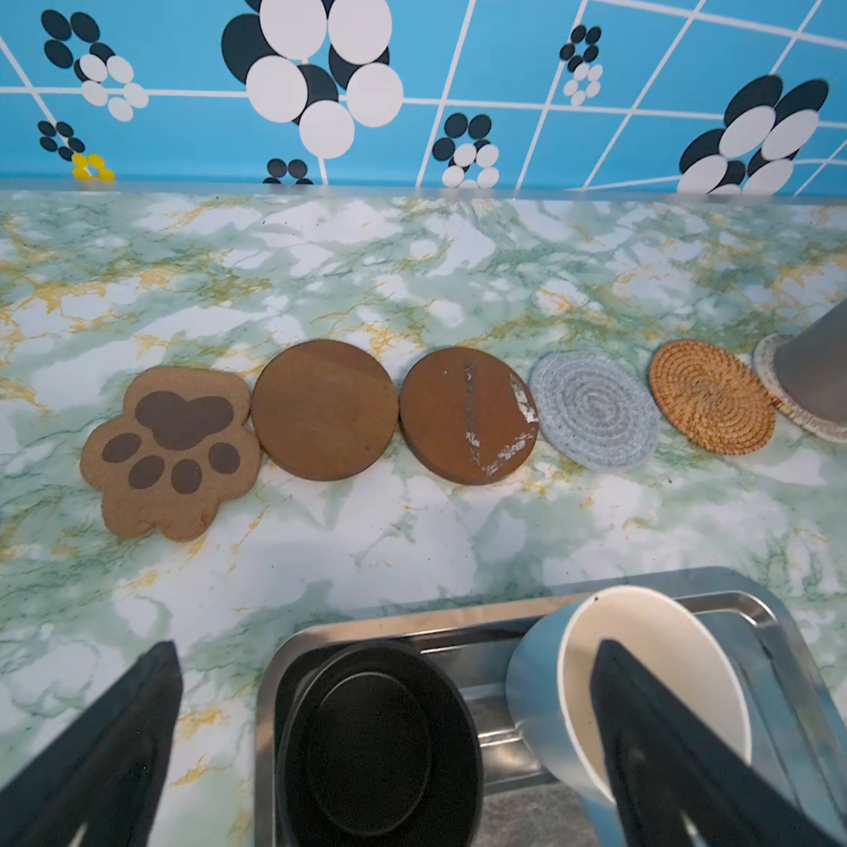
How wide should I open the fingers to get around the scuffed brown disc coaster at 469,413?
10.8cm
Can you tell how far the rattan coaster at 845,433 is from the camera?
40.4cm
